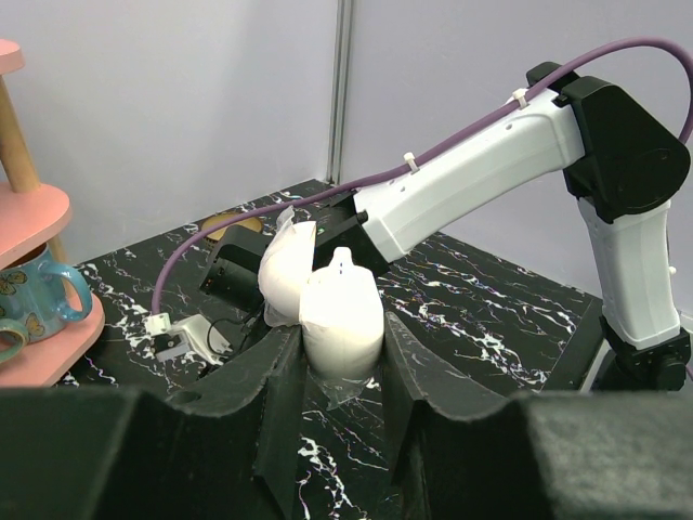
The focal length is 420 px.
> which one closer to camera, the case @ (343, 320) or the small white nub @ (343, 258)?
Measured from the camera, the closer of the case @ (343, 320) and the small white nub @ (343, 258) is the case.
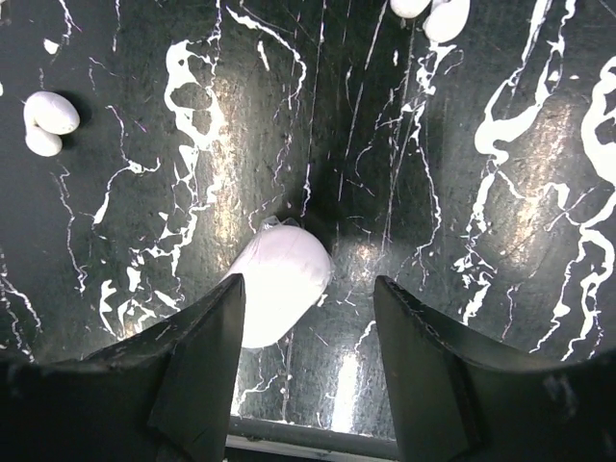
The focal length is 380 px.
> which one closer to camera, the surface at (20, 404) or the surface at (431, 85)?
Measured from the camera, the closer of the surface at (20, 404) and the surface at (431, 85) is the surface at (20, 404).
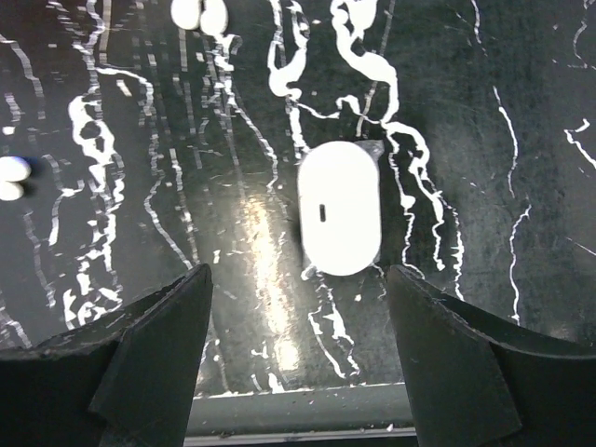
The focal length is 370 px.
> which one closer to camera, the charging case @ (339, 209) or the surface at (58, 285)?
Measured from the camera, the closer of the charging case @ (339, 209) and the surface at (58, 285) is the charging case @ (339, 209).
